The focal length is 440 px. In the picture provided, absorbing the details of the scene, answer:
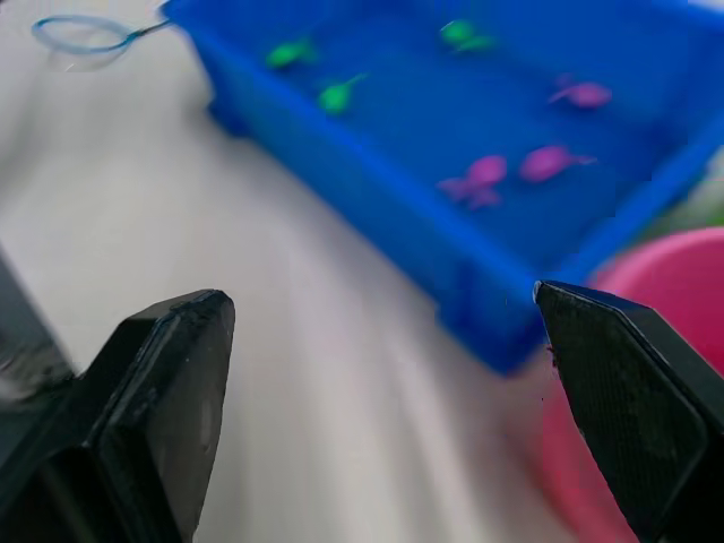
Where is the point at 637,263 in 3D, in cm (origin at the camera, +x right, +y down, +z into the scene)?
(9.4, -0.2, 15.0)

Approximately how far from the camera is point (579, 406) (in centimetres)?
8.3

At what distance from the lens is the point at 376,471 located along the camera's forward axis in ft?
0.659

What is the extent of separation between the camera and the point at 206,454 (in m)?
0.074

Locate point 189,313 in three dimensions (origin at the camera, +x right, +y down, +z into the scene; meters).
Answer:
(-0.029, 0.008, 0.074)

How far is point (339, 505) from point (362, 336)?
0.265ft

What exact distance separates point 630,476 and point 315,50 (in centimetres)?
35.9

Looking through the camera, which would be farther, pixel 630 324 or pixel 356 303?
pixel 356 303

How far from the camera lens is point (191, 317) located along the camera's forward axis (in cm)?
7.3

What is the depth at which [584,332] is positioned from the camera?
8.0 centimetres

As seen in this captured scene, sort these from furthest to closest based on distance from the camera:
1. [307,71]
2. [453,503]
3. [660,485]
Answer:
1. [307,71]
2. [453,503]
3. [660,485]

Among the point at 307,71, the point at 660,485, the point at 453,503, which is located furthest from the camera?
the point at 307,71

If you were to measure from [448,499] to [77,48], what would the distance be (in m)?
0.502

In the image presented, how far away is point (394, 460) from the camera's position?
20.2 centimetres

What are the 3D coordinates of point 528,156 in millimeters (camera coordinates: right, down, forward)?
(99, -66, 264)

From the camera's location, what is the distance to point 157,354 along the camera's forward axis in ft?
0.209

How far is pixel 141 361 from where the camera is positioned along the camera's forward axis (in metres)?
0.062

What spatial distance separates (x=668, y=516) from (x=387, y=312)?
0.184 metres

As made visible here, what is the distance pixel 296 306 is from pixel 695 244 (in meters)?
0.185

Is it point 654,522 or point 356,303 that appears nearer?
point 654,522

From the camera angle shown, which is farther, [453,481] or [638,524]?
[453,481]

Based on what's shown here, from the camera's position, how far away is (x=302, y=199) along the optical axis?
29.3 centimetres

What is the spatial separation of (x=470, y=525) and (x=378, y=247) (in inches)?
5.81
